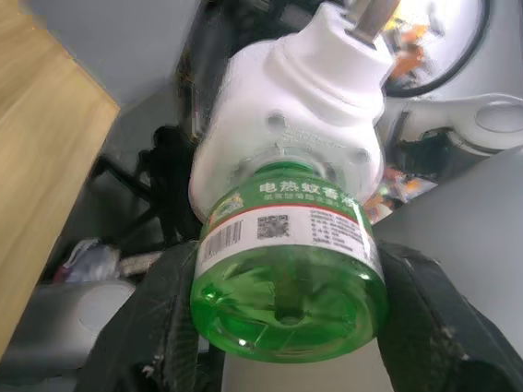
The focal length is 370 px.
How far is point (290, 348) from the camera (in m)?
0.084
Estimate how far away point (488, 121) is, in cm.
27.3
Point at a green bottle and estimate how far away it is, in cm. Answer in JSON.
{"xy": [289, 267], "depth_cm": 6.7}
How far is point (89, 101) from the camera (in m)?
0.486
